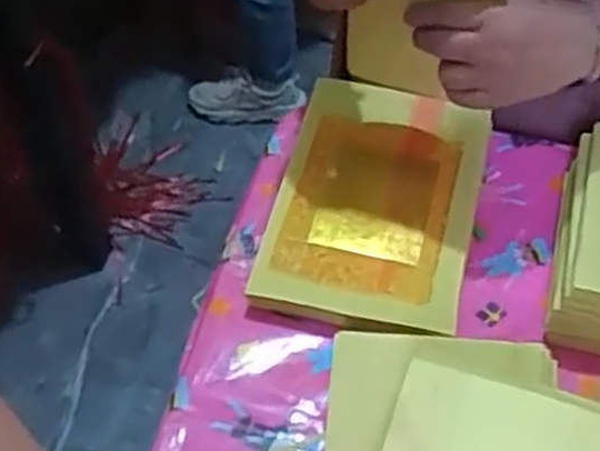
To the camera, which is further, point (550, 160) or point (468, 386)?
point (550, 160)

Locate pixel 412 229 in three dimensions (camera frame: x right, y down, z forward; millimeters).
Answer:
(92, 3, 703)

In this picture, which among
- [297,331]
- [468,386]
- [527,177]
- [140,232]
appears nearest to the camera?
[468,386]

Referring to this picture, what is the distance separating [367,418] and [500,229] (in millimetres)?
232

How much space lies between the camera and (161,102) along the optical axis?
179.2 centimetres

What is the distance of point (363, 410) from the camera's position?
0.575 m

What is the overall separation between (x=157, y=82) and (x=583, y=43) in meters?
1.351

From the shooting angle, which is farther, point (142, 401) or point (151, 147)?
point (151, 147)

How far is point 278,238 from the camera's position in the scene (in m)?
0.699

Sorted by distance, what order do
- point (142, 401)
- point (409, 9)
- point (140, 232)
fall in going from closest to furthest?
1. point (409, 9)
2. point (142, 401)
3. point (140, 232)

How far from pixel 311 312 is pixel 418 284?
0.281 ft

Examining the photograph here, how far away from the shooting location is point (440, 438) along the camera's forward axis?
0.459 m

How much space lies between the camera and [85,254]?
1.535 metres

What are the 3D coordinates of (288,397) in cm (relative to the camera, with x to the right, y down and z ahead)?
(-0.8, 12.7, 65.4)

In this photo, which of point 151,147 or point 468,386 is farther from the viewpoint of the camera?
point 151,147

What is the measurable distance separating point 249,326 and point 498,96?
0.257 m

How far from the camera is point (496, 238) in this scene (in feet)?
2.355

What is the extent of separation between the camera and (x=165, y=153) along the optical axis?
1.724 metres

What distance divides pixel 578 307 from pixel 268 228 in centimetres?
25.1

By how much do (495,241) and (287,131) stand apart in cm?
20.6

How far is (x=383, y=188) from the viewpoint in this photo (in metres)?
0.721

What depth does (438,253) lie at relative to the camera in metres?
0.685

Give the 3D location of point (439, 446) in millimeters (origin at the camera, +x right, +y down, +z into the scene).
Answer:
(74, 117, 459)
